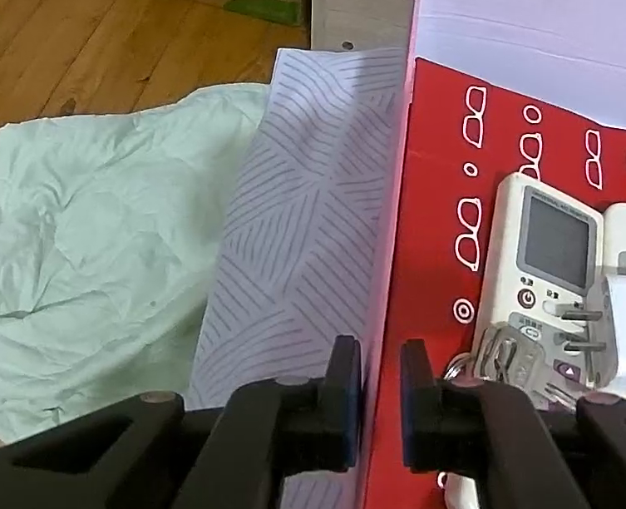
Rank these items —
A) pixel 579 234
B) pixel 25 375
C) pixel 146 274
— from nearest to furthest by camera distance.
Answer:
pixel 579 234 → pixel 25 375 → pixel 146 274

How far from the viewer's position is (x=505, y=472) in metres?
0.072

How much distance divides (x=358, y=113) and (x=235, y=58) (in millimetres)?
573

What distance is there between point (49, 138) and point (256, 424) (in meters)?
0.687

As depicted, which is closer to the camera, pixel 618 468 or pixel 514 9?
pixel 618 468

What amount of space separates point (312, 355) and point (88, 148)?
54.6 cm

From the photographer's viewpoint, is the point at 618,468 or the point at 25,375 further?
the point at 25,375

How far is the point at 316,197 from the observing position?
11.25 inches

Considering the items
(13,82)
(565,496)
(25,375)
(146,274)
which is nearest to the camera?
(565,496)

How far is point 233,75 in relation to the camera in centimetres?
81.8

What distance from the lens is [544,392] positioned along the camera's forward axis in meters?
0.204

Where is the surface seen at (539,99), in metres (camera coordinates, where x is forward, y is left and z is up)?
(0.291, -0.113, 0.077)

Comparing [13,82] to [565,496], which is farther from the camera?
[13,82]

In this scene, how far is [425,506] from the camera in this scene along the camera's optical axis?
194 millimetres

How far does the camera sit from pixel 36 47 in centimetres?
85.1

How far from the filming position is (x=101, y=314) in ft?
1.997

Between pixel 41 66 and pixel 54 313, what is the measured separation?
42.6 cm

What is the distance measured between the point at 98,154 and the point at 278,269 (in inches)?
19.88

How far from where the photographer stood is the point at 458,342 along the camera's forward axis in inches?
8.79

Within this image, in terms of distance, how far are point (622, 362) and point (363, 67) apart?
8.10 inches

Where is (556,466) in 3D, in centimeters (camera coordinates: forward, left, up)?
(7.1, -3.0, -2.8)

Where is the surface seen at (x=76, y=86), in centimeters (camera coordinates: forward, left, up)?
(81.1, 33.7, 22.9)

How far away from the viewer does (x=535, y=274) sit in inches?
9.10
